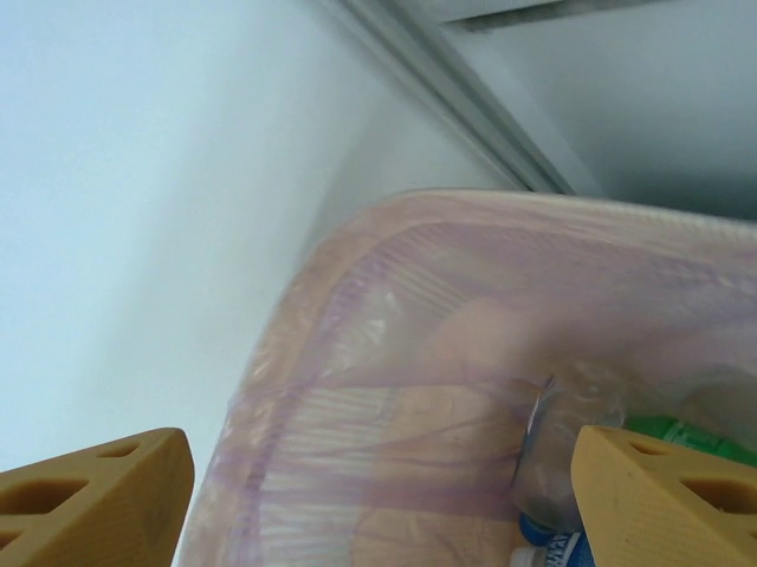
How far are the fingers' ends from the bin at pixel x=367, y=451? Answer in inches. Around 7.9 in to the bin at pixel x=367, y=451.
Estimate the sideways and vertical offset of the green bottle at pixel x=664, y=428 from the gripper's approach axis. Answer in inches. Shift 7.5 in to the right and 6.0 in down.
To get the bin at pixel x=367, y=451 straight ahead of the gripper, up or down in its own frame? To aim directly at the bin at pixel x=367, y=451, the end effector must shift, in its own frame, down.
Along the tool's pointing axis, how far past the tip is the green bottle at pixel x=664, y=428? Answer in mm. That'd be 166 mm.
